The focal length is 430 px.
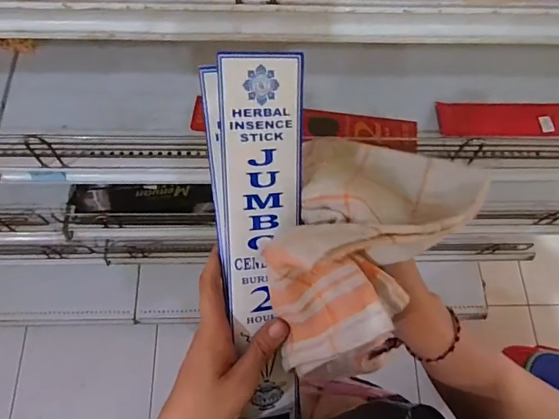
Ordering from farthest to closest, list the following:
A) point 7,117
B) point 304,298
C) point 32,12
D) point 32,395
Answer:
point 32,395 > point 7,117 > point 32,12 > point 304,298

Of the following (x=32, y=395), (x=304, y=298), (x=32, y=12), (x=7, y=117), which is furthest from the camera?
(x=32, y=395)

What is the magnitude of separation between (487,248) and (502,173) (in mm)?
468

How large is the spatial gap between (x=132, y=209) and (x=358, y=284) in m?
0.579

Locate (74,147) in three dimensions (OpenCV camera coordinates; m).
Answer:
(-0.268, -0.082, 0.563)

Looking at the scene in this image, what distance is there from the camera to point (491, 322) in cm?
141.8

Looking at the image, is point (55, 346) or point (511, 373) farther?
point (55, 346)

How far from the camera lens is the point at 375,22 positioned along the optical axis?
1.065ft

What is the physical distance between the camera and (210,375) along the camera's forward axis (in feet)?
0.974

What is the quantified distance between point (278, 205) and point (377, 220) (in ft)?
0.223

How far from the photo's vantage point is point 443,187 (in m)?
0.321

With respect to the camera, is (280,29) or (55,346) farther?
(55,346)

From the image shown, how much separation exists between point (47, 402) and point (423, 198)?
145.3 centimetres

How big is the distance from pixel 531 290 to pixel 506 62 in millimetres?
1134

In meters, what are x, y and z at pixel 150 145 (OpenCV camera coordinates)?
(-0.172, -0.085, 0.575)

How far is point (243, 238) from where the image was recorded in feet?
0.989

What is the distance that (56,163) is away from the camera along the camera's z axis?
560 millimetres

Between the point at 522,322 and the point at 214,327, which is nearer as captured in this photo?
the point at 214,327

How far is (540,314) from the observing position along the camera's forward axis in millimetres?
1472

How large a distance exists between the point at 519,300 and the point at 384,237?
1478 mm

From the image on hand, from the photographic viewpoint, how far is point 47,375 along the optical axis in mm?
1356

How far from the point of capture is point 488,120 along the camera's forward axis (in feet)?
1.970

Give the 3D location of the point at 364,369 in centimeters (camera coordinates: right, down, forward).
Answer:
(7.6, 14.3, 38.5)
